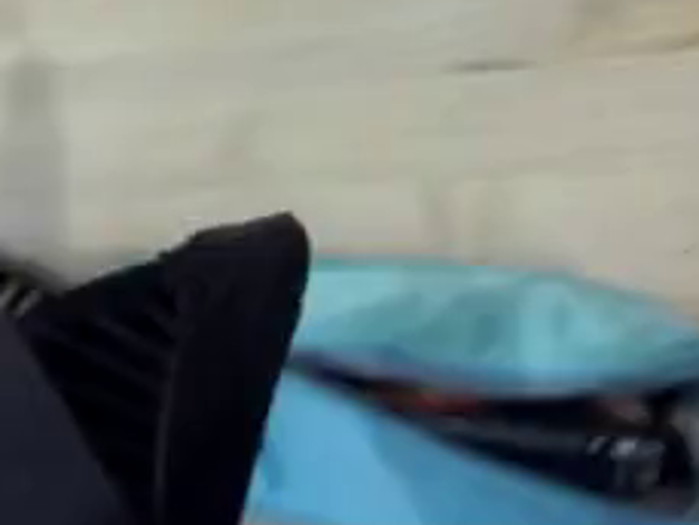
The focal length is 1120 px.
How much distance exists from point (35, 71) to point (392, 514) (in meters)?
0.24

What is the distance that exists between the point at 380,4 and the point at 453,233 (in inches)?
3.85

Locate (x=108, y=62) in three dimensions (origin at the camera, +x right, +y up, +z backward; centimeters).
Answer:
(-9.6, 8.2, -47.1)

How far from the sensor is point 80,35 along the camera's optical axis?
477 millimetres

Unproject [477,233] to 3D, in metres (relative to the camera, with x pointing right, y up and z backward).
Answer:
(0.048, 0.011, -0.414)

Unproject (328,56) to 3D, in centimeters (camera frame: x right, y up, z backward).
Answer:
(-0.8, 8.1, -44.3)

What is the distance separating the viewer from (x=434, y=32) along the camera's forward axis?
1.414ft

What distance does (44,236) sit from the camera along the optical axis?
18.39 inches

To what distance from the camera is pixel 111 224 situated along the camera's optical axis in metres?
0.46

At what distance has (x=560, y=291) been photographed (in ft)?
1.10

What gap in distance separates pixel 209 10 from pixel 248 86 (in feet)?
0.12

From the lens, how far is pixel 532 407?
1.121 ft

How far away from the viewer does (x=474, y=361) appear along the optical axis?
32.4 cm

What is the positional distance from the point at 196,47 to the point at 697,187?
207 millimetres

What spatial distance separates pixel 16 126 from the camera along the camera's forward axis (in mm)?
479

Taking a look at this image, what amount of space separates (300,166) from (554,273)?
0.11m

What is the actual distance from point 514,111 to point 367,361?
134mm

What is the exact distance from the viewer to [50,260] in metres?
0.47

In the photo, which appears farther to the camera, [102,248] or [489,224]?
[102,248]

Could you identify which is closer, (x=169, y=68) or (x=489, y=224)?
(x=489, y=224)
